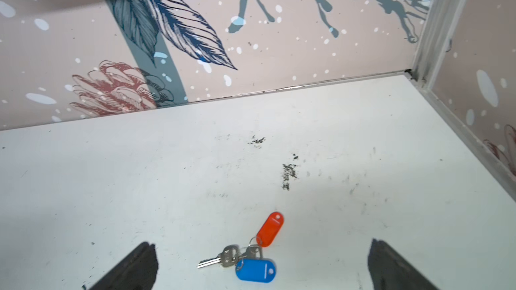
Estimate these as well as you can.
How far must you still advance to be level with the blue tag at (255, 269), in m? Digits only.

0.105

